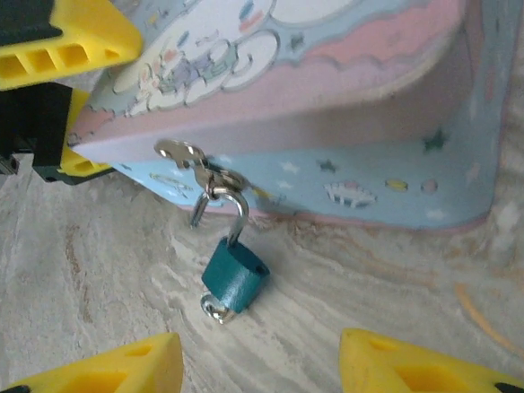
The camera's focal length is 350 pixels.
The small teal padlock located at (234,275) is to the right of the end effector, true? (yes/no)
No
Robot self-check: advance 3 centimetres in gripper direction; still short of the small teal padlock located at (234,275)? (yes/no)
Yes
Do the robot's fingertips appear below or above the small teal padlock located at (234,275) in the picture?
Below
